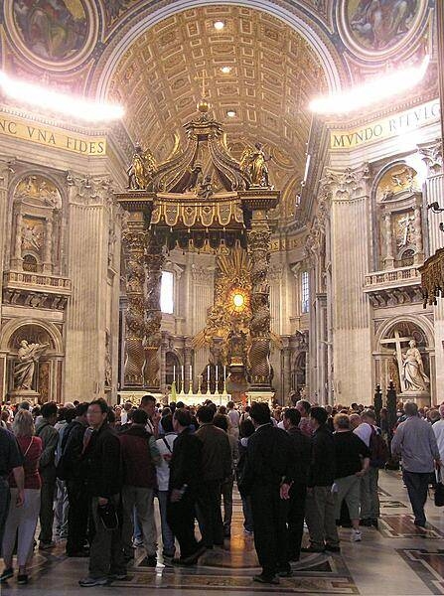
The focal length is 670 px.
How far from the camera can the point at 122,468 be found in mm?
5301

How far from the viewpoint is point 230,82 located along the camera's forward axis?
2470 cm

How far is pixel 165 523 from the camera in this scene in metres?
5.98

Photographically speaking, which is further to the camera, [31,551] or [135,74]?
[135,74]

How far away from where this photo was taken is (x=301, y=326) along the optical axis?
30203mm

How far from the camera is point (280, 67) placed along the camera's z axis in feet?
74.7

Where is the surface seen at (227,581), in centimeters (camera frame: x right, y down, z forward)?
(5, 217, 512)

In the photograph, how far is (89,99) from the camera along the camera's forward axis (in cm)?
1986

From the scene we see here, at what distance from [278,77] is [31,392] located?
13.6 meters

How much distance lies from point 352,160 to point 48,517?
14999mm

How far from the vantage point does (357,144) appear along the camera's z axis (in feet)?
62.4

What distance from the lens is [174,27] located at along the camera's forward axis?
21250 mm

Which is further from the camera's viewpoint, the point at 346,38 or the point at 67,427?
the point at 346,38

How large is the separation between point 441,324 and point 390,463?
4.40m

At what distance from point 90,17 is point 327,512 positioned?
17866 millimetres

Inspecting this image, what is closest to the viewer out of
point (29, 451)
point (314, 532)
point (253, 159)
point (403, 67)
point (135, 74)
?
point (29, 451)

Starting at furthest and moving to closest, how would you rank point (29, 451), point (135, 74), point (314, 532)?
point (135, 74)
point (314, 532)
point (29, 451)

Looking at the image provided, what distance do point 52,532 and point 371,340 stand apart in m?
12.7

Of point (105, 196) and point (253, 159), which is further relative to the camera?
point (105, 196)

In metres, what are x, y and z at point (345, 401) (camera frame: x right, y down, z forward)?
(3.31, 2.79, 17.98)

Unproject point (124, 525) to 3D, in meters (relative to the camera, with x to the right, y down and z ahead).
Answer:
(-0.83, 1.95, 5.71)

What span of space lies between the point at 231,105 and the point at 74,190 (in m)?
9.60

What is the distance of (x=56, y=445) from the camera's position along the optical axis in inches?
246
